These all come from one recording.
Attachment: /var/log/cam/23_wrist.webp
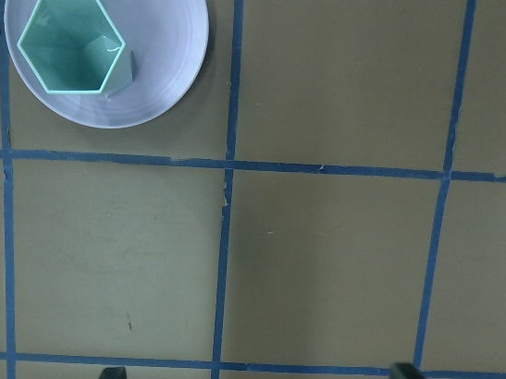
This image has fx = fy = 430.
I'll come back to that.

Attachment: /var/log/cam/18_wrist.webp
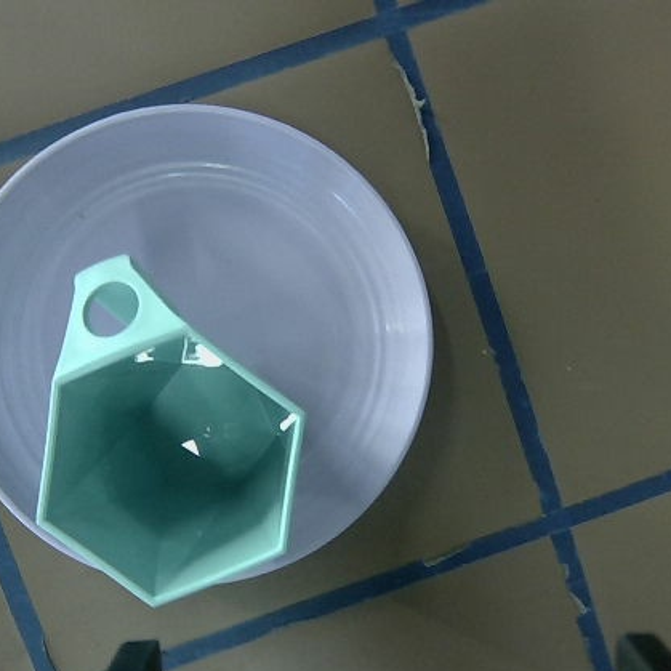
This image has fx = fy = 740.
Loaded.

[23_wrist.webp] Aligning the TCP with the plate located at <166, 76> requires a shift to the left.
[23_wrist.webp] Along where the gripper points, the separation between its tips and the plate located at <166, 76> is 312 mm.
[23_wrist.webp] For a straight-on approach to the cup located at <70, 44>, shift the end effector 163 mm left and 199 mm up.
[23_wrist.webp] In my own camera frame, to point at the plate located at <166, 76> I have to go up.
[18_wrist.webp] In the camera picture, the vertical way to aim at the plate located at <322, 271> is up.
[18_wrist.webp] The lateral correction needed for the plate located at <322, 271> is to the left.
